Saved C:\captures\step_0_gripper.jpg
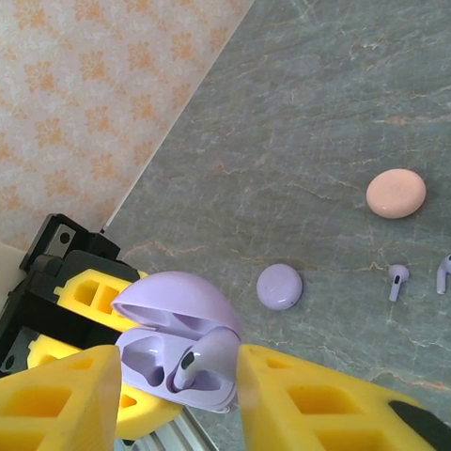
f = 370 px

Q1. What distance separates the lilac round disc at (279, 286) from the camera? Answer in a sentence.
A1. Seen from the camera, the lilac round disc at (279, 286) lies at a depth of 38.1 cm.

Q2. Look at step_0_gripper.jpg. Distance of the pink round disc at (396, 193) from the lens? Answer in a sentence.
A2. The distance from the camera to the pink round disc at (396, 193) comes out to 33.7 cm.

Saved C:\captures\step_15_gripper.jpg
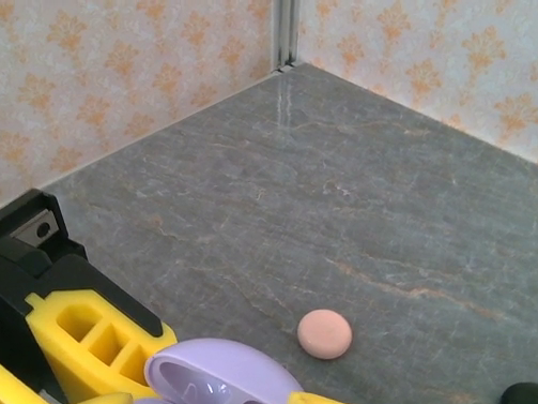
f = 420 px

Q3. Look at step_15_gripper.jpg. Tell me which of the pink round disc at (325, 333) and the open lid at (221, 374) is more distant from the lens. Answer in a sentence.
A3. Between the pink round disc at (325, 333) and the open lid at (221, 374), the one lying at greater depth is the pink round disc.

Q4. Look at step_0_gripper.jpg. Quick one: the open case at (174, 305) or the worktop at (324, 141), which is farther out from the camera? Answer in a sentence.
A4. Looking at the worktop at (324, 141) and the open case at (174, 305), the one further back is the worktop.

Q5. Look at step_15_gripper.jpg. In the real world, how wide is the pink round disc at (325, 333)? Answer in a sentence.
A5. The pink round disc at (325, 333) is roughly 5.1 cm across.

